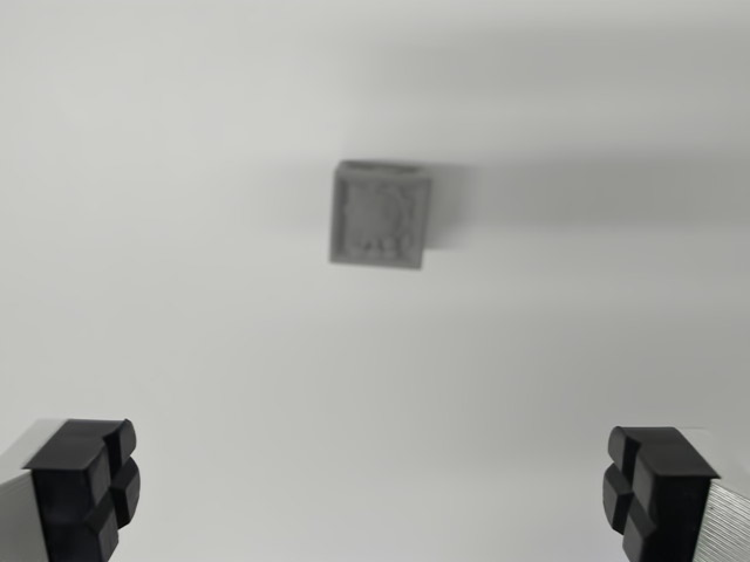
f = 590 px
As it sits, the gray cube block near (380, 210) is 5.2 centimeters tall.
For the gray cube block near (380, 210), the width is 5.3 centimeters.
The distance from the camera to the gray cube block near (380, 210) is 33.3 centimeters.
